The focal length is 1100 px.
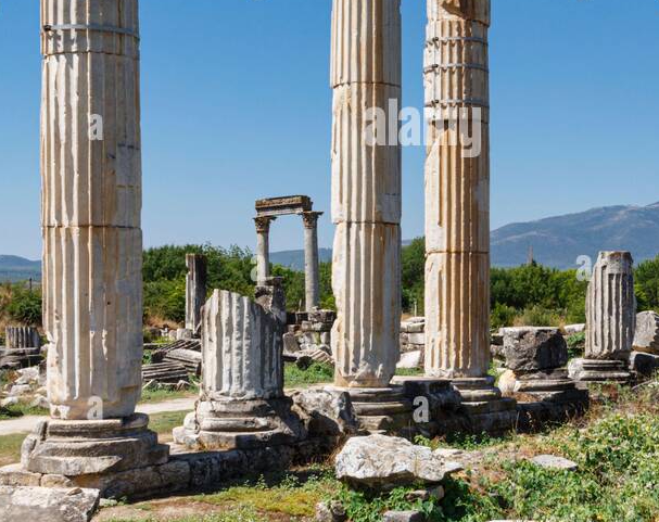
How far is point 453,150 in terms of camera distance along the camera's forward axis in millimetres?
15266

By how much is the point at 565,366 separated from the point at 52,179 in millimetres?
9303

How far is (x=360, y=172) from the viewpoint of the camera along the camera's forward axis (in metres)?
13.5

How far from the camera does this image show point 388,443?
8.63m

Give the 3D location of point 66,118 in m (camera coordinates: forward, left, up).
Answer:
(11.21, 2.62, 1.43)

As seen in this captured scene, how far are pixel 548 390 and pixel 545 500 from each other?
25.4ft

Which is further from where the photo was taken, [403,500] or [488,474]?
[488,474]

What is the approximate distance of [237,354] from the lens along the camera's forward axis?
13.3 meters

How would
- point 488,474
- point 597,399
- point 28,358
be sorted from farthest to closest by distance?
point 28,358 > point 597,399 > point 488,474

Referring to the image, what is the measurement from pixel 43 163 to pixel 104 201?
28.9 inches

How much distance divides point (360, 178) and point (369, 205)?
0.35 m

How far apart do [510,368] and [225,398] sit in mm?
5769

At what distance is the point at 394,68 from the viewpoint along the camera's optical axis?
44.5 feet

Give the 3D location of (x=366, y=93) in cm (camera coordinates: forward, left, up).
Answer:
(1345, -45, 205)

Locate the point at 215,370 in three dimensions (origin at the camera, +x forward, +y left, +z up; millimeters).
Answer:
(13316, 1332, -1283)

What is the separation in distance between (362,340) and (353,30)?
3.82 metres

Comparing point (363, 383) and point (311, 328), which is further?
point (311, 328)

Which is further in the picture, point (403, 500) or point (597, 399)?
point (597, 399)

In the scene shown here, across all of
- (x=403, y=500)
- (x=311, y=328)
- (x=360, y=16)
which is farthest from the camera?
(x=311, y=328)

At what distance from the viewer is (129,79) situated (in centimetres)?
1149

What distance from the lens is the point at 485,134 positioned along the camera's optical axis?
1540 cm

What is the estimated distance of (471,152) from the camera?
50.1ft

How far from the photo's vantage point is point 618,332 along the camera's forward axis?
1780cm
